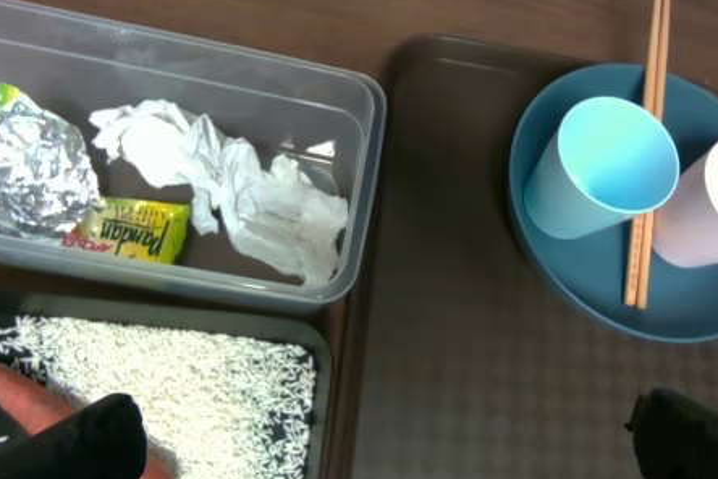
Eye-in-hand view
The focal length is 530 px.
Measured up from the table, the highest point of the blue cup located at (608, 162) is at 8.8 cm.
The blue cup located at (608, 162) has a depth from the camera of 35.3 cm.
